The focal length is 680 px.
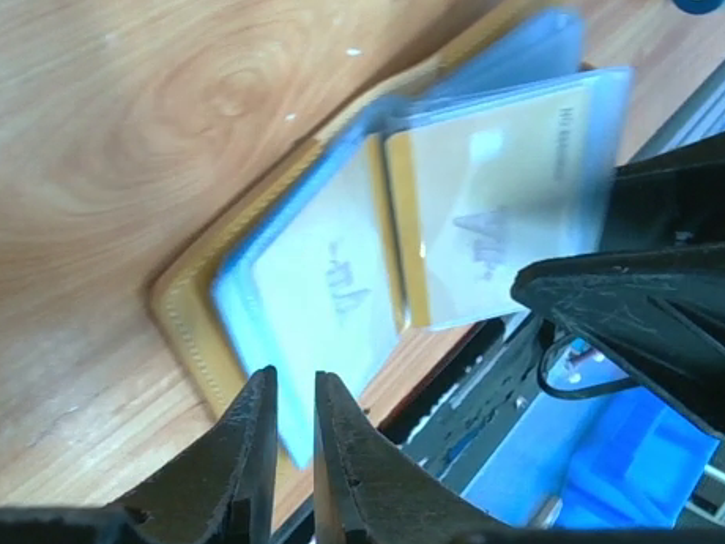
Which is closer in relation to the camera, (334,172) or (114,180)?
(114,180)

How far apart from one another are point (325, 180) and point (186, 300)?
0.149ft

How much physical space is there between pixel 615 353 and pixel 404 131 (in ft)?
0.292

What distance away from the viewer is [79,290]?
12.9cm

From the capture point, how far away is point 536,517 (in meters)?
0.722

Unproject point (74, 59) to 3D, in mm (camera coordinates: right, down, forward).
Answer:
(-48, -35, 110)

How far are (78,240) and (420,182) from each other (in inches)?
3.78

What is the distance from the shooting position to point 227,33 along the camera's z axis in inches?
5.33

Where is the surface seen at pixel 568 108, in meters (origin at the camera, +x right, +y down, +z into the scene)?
(0.052, -0.042, 0.181)

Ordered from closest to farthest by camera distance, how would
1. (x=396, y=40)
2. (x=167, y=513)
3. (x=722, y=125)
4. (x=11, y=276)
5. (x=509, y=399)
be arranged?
(x=167, y=513)
(x=11, y=276)
(x=396, y=40)
(x=509, y=399)
(x=722, y=125)

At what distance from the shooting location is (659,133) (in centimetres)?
47.8

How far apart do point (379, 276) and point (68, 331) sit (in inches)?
3.96

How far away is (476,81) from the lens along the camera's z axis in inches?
7.63

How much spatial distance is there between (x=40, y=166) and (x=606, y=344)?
0.157 metres

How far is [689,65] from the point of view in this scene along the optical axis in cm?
44.5

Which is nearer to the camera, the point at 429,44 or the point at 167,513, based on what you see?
the point at 167,513

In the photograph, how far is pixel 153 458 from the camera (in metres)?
0.169

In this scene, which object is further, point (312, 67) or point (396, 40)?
point (396, 40)

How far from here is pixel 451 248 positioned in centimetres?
21.1

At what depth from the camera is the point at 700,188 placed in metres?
0.212

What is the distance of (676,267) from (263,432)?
4.93 inches

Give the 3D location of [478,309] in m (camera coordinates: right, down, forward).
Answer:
(0.038, 0.013, 0.235)

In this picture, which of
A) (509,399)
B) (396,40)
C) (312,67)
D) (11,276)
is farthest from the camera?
(509,399)
